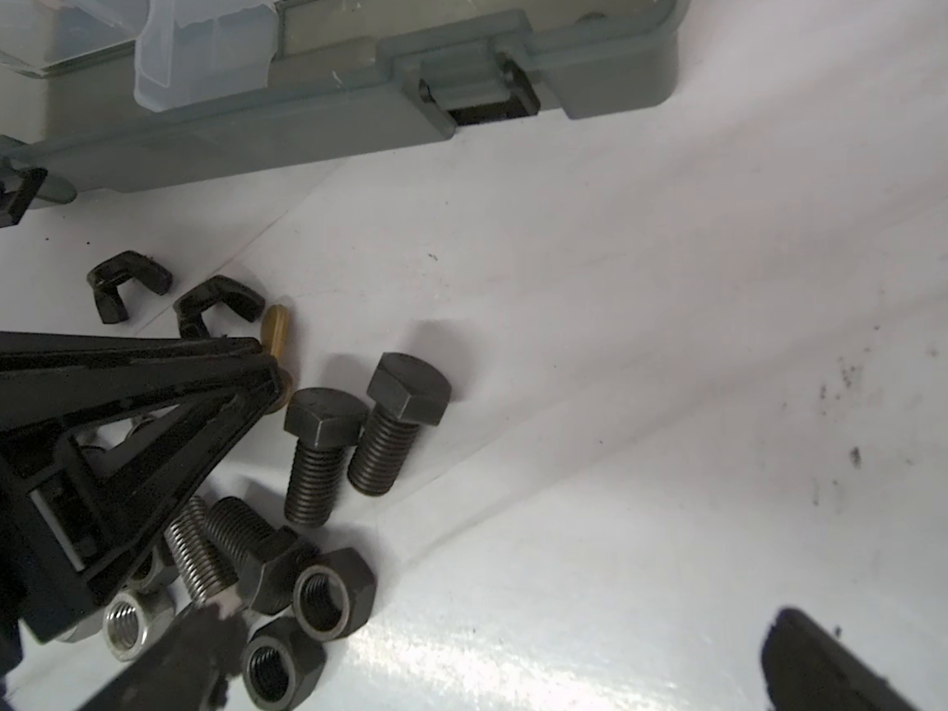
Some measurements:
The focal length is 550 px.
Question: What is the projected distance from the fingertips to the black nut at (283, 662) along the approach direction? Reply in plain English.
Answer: Close to 6.1 cm.

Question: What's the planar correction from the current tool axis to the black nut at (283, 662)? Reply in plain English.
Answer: The sideways and vertical offset from the gripper's axis to the black nut at (283, 662) is 7.0 cm left and 9.6 cm down.

